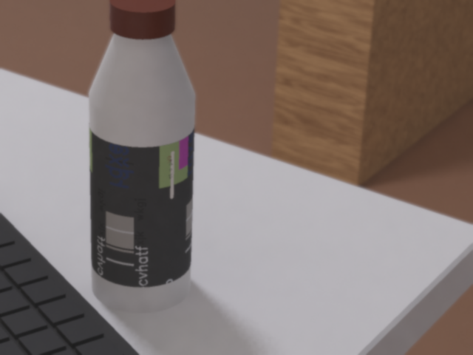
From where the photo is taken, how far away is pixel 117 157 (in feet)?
2.018

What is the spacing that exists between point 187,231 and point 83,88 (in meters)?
1.985

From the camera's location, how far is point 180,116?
2.009 ft

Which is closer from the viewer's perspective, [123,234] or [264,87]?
[123,234]

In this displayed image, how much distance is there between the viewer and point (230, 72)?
2.699m

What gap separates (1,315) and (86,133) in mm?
227

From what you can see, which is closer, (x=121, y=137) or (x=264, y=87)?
(x=121, y=137)

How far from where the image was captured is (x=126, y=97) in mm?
603

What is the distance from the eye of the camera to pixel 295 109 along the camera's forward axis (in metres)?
2.285

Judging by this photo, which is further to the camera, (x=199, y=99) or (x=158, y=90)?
(x=199, y=99)

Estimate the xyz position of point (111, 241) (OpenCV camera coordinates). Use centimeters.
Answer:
(-6.0, 3.1, 63.8)

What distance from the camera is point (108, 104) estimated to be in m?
0.607

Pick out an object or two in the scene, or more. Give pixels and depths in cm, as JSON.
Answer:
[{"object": "bottle", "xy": [141, 163], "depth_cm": 61.4}]

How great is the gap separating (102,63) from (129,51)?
20mm

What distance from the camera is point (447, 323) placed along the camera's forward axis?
1.926m

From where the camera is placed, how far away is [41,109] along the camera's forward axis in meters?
0.855

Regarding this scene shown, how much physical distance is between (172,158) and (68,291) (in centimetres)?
8.5

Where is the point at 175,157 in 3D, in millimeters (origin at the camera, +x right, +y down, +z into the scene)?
(-28, -9, 620)
